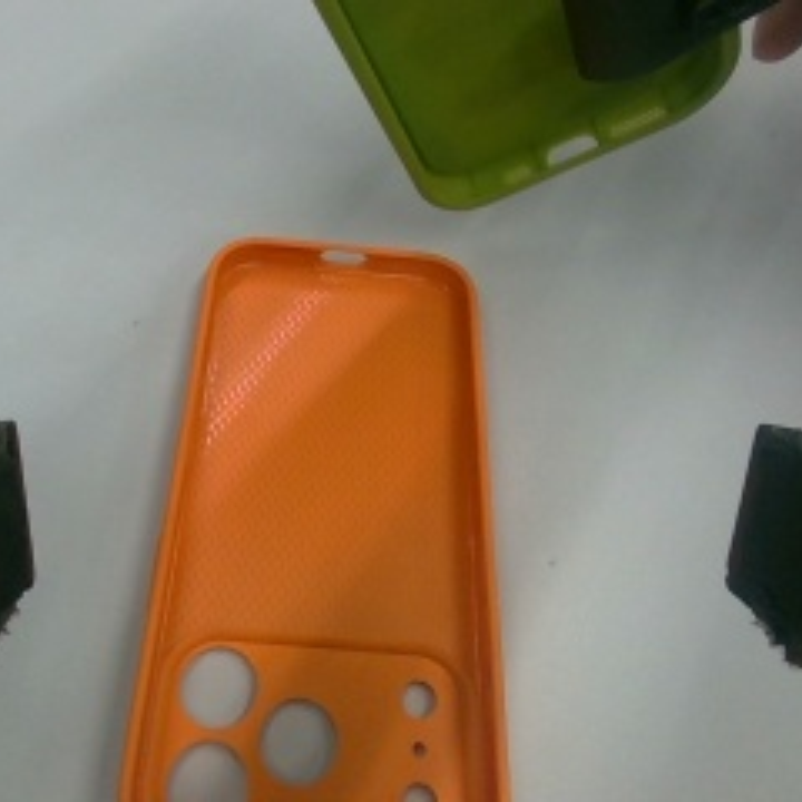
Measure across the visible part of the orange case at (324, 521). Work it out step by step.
True size ≈ 7.6 cm
Opposite edges: (168, 521), (489, 521)
Size in pixels = 489 - 168 = 321 px
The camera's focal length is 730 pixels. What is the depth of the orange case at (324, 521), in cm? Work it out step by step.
Depth = focal length × true size / size in pixels = 730 × 7.6 / 321 = 17.3 cm
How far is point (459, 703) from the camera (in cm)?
15.7
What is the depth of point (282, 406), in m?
0.189
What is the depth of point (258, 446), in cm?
18.3
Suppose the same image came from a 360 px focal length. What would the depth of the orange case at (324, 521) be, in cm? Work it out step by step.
Depth = focal length × true size / size in pixels = 360 × 7.6 / 321 = 8.5 cm
